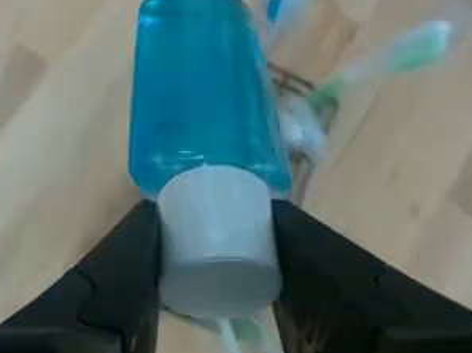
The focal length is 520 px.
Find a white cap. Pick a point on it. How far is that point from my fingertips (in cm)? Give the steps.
Where the fingertips would meet: pixel (216, 223), depth ≈ 11.0 cm
White cap: pixel (220, 282), depth ≈ 8.9 cm
Ahead = object depth - fingertip depth = 8.9 - 11.0 = -2.1 cm
Right of the fingertips ≈ -0.1 cm
Down from the fingertips ≈ 0.7 cm
Total distance = sqrt(ahead^2 + right^2 + down^2) = sqrt((-2.1)^2 + (-0.1)^2 + 0.7^2) = 2.2 cm
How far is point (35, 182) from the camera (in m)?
0.378
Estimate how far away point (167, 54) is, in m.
0.124
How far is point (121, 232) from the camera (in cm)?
8.8
